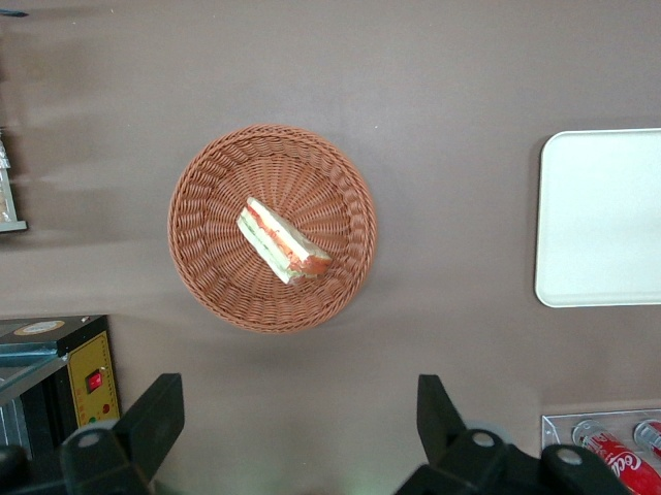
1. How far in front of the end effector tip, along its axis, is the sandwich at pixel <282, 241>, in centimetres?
35.8 centimetres.
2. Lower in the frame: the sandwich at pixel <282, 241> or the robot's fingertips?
The robot's fingertips.
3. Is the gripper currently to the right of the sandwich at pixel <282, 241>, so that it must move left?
Yes.
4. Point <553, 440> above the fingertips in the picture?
No.
